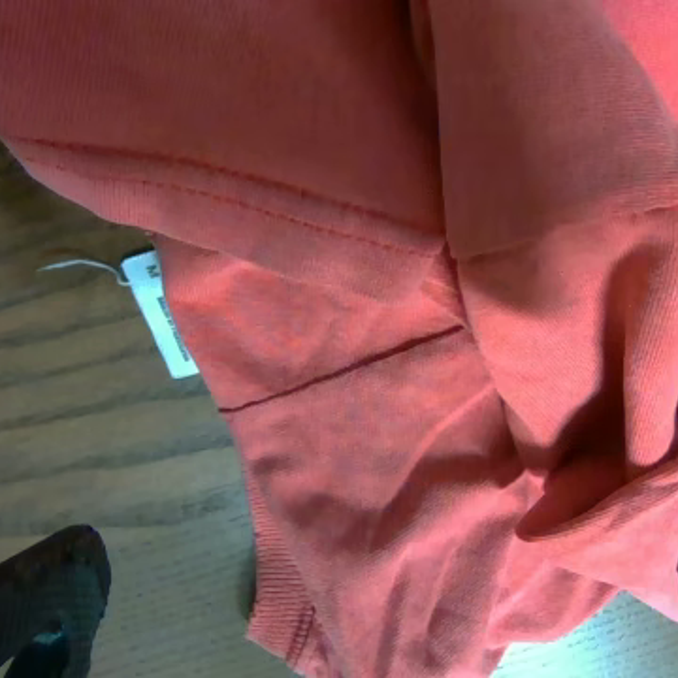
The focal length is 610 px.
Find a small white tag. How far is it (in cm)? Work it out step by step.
Location: (142, 272)
Edges: (136, 254), (181, 378)
Apparent size = √((181 - 136)² + (378 - 254)²) = 132 px
True size ≈ 3.3 cm
Depth = focal length × true size / apparent size = 610 × 3.3 / 132 = 15.2 cm
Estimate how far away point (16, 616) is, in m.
0.073
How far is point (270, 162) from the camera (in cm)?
11.6
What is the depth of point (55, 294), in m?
0.145
